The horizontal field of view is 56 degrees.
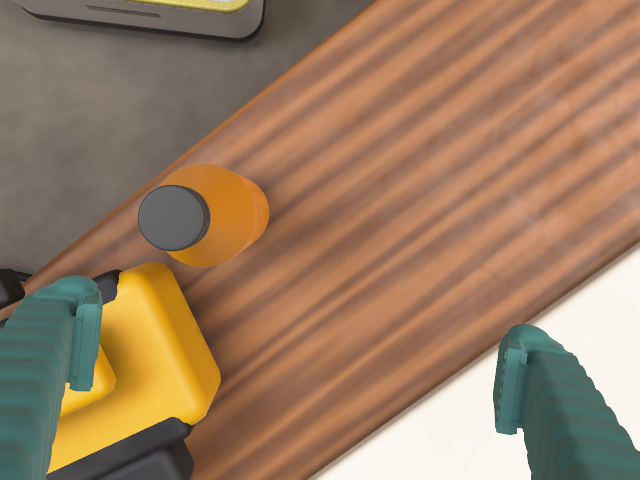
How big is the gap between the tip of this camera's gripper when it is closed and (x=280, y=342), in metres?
0.30

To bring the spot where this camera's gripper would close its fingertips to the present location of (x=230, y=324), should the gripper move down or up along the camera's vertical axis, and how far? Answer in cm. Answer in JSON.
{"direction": "down", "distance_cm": 3.0}

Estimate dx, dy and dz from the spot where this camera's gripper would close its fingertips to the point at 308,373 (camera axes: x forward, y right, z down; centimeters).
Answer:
(29.8, -0.2, 7.9)

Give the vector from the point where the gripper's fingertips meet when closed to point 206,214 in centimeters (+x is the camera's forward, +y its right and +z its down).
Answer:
(1.5, -4.9, -6.6)

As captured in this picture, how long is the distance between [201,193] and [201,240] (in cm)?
2.8

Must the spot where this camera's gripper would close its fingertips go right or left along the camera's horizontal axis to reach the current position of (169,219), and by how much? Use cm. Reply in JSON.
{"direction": "left", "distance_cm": 6.7}

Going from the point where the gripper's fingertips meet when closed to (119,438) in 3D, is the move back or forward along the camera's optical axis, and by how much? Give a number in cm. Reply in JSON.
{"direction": "forward", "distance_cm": 18.5}

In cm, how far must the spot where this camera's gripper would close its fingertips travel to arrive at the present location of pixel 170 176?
16.0

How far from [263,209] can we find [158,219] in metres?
0.20

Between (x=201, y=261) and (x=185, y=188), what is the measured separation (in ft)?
0.31

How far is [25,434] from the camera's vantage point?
12.7 cm

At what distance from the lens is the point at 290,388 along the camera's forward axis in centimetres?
59.7

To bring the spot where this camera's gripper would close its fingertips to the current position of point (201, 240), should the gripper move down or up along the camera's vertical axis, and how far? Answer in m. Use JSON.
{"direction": "up", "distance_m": 0.053}

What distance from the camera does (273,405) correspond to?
59.7cm

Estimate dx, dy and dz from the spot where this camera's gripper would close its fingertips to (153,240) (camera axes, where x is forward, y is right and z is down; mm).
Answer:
(8, -75, -53)

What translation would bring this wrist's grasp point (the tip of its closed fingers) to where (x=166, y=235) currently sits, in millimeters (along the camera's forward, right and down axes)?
(8, -69, -55)

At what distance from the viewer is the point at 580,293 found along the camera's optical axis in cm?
57.8

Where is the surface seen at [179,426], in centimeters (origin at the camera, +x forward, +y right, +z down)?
(48.5, -11.3, 15.0)

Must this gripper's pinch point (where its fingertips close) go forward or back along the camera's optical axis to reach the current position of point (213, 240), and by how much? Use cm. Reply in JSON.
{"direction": "forward", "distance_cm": 6.9}

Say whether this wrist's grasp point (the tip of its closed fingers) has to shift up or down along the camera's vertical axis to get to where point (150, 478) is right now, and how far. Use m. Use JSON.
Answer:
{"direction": "down", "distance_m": 0.141}
